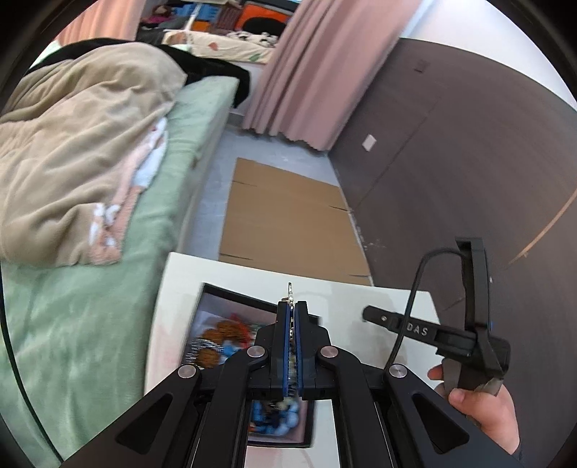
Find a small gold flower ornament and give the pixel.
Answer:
(289, 291)

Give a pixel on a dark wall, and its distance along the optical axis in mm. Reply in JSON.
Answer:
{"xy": [451, 162], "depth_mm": 646}

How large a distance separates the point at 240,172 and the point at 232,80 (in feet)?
1.611

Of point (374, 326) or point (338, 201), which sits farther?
point (338, 201)

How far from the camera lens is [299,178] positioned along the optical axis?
1.269m

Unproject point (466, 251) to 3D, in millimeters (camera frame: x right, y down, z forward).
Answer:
(162, 1, 158)

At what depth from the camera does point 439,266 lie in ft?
2.189

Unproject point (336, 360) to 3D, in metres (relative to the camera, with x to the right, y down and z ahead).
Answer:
(0.017, 0.040, 0.072)

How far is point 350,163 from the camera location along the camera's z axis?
1338mm

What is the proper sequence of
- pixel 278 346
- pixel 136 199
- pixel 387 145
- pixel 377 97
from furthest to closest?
pixel 377 97, pixel 387 145, pixel 136 199, pixel 278 346

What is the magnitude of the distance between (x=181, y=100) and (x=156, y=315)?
2.026 feet

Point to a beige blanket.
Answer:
(72, 144)

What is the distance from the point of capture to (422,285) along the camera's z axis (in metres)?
0.727

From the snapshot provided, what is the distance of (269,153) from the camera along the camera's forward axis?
1334 millimetres

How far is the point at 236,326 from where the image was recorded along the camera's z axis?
0.603 ft

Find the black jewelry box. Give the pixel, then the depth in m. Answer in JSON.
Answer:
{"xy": [231, 293], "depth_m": 0.170}

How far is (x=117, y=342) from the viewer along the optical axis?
0.489 ft

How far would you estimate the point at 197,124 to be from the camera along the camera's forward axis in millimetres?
438

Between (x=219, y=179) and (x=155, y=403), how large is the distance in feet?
3.545

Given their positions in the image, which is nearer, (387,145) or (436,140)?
(436,140)

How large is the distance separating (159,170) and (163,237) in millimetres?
131
